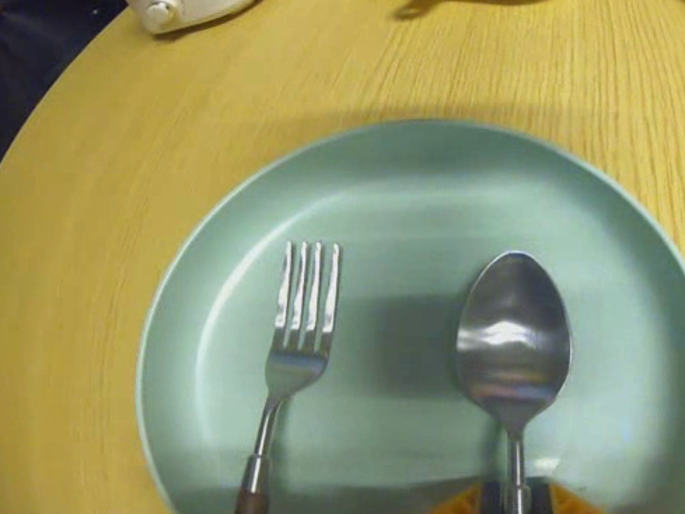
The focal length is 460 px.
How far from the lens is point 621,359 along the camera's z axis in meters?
0.130

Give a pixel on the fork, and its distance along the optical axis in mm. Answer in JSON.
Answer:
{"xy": [301, 357], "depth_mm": 169}

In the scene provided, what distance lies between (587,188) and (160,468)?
197 millimetres

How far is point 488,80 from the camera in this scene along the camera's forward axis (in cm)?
21.3

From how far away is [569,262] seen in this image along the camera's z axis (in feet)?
0.494

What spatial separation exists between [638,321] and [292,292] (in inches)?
5.12

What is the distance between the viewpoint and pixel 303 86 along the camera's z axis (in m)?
0.251

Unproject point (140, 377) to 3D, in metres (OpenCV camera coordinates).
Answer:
(-0.081, 0.046, 0.159)

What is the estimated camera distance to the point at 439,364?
154 millimetres

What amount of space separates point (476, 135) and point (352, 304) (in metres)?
0.086

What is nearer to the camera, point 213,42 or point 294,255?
point 294,255

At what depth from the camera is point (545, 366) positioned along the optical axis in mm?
132

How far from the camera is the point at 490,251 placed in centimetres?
16.3

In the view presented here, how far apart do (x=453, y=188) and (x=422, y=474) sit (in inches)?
4.87

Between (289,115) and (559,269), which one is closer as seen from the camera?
(559,269)

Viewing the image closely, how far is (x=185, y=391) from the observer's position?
170 mm

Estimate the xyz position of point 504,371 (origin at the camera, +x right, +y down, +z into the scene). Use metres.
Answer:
(0.051, 0.042, 0.135)

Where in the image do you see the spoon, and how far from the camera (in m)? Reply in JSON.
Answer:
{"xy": [514, 343], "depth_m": 0.137}

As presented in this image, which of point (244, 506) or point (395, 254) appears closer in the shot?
point (244, 506)

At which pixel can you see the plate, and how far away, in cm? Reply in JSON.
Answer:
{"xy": [401, 200], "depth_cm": 18.4}
